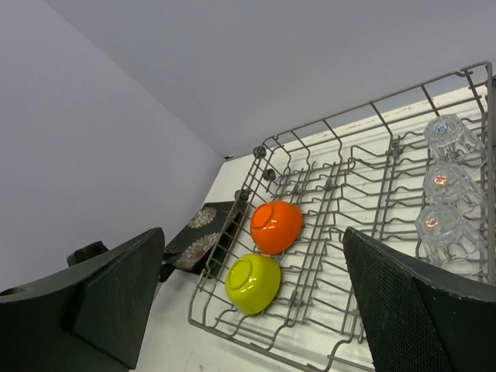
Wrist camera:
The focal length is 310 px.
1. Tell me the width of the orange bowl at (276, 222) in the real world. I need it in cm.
9.7 centimetres.
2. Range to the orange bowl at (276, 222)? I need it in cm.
56.9 centimetres.
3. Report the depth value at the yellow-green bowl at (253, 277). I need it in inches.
20.5 inches.
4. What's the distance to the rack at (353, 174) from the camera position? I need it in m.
0.580 metres.
